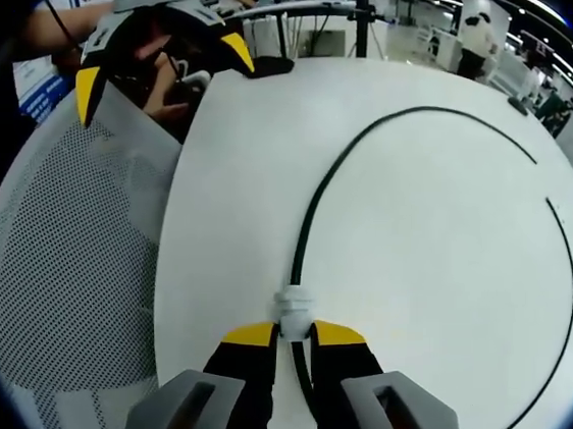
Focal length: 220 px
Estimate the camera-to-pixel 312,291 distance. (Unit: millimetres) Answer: The depth is 142 mm.
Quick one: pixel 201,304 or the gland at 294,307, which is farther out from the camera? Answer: I'd go with pixel 201,304.
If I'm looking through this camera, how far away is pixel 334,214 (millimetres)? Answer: Its depth is about 174 mm.
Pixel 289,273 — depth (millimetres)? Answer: About 151 mm.
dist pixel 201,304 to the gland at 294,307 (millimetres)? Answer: Looks like 75 mm.
